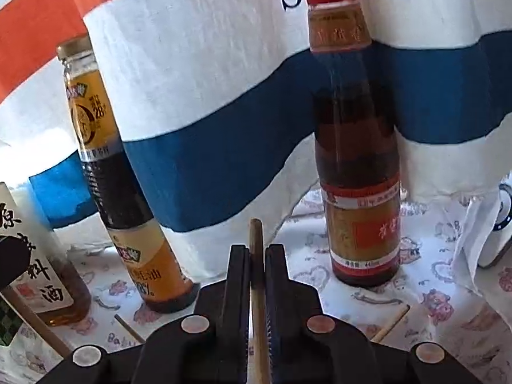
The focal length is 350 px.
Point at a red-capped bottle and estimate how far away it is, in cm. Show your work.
Position in the image: (353, 109)
Edges: (315, 124), (393, 115)
Span in pixels = √((393 - 315)² + (124 - 115)²) = 79 px
Actual span ≈ 5.5 cm
Distance = focal length × actual span / span in pixels = 350 × 5.5 / 79 = 24.4 cm
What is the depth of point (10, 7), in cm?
21.0
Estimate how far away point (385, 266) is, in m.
0.267
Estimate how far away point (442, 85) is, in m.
0.187
